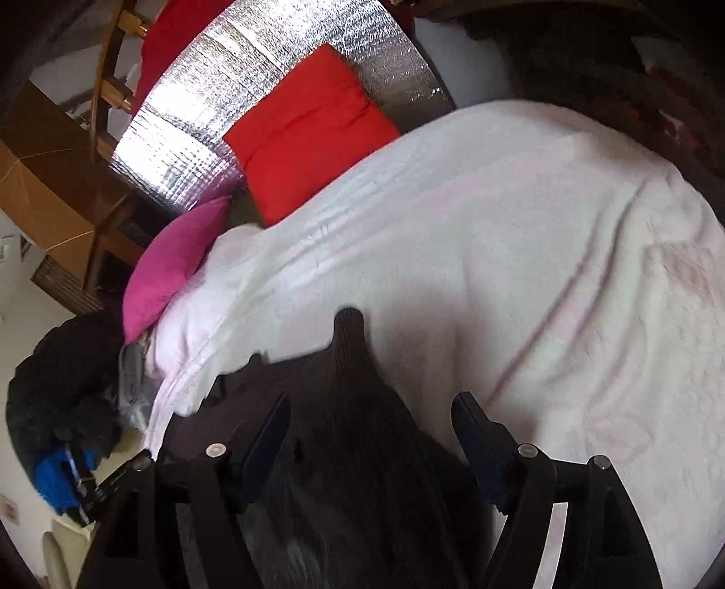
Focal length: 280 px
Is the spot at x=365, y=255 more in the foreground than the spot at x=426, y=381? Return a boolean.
false
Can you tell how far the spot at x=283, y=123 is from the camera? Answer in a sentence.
The estimated depth of the spot at x=283, y=123 from the camera is 55.8 cm.
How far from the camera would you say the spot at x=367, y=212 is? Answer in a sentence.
The spot at x=367, y=212 has a depth from the camera of 36.6 cm.
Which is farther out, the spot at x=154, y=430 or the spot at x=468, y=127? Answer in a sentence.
Of the two, the spot at x=154, y=430 and the spot at x=468, y=127, the farther is the spot at x=154, y=430.
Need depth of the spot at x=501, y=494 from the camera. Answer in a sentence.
The scene depth at the spot at x=501, y=494 is 6.2 cm.
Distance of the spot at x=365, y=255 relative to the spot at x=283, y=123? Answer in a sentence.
The straight-line distance between the spot at x=283, y=123 and the spot at x=365, y=255 is 53.0 cm.
